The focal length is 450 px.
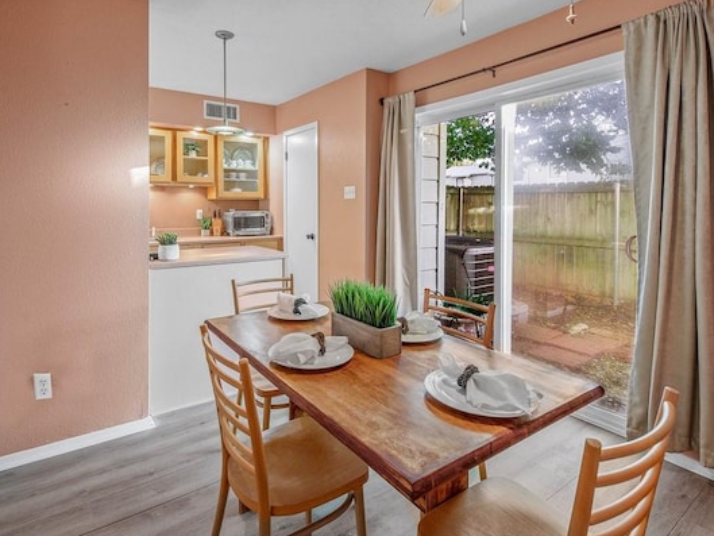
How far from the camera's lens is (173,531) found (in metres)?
1.76

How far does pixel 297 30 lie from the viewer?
3.05 m

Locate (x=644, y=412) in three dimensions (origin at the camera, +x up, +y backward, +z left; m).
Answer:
(-0.74, -2.43, -1.47)

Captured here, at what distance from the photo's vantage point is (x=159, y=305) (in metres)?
2.77

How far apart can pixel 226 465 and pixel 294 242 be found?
3.62 metres

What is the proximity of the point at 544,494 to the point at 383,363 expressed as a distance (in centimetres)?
118

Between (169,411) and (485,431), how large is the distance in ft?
7.73

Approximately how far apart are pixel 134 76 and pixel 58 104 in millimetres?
439

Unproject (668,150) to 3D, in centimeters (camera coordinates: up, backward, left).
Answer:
(56, -227, -148)

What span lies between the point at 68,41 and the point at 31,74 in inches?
10.4

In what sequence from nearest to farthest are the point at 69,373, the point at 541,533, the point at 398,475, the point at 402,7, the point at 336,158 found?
the point at 398,475 → the point at 541,533 → the point at 69,373 → the point at 402,7 → the point at 336,158

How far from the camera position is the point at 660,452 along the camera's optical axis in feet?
3.15

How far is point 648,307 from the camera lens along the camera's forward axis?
238cm

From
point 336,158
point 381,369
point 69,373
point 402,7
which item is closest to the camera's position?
point 381,369

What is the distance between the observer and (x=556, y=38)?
2.83m

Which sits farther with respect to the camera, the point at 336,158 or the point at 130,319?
the point at 336,158

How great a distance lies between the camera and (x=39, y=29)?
2153 millimetres

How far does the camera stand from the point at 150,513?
1.85 meters

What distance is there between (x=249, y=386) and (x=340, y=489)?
0.46 meters

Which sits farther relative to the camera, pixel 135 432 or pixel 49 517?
pixel 135 432

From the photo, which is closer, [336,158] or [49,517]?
[49,517]

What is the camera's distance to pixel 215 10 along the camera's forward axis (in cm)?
274

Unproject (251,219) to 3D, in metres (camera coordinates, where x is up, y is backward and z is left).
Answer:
(0.56, -5.16, 1.23)
